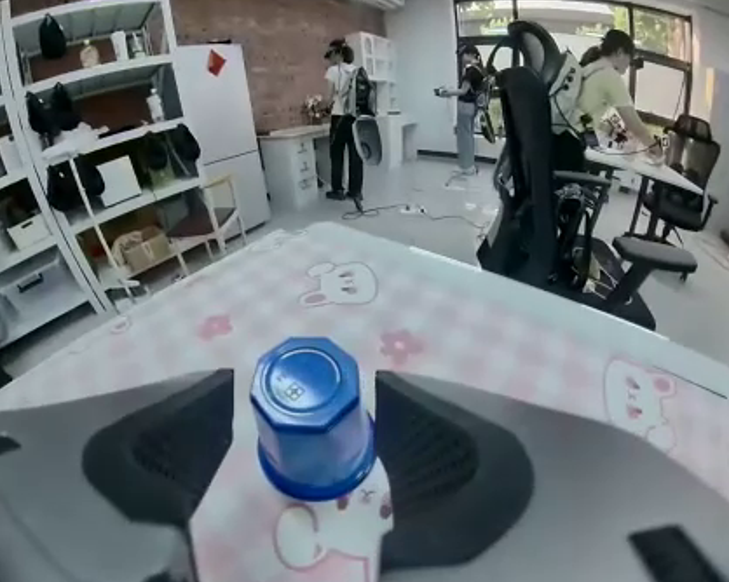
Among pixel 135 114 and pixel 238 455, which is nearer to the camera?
pixel 238 455

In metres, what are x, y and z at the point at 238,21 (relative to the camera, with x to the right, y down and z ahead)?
(-1.045, -2.516, 1.496)

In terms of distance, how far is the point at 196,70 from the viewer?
43.17 inches

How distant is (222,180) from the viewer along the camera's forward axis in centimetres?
116.4

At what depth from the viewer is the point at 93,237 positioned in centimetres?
133.0

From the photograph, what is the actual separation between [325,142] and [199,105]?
66.82 inches

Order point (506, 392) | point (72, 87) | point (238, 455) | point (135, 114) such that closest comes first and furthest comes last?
1. point (238, 455)
2. point (506, 392)
3. point (72, 87)
4. point (135, 114)

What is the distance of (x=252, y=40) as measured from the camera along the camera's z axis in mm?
1705

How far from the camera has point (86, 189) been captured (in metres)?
0.844

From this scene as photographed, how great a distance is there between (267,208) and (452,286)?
216.2 centimetres

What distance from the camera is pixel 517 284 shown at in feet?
0.941

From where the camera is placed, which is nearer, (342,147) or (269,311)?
(269,311)

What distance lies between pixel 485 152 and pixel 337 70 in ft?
8.908

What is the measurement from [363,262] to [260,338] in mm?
155

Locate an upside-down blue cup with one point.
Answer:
(311, 413)

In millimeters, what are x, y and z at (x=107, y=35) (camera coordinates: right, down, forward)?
(-1738, -1796, 744)

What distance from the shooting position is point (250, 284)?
0.283 metres

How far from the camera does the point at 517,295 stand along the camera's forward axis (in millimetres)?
274
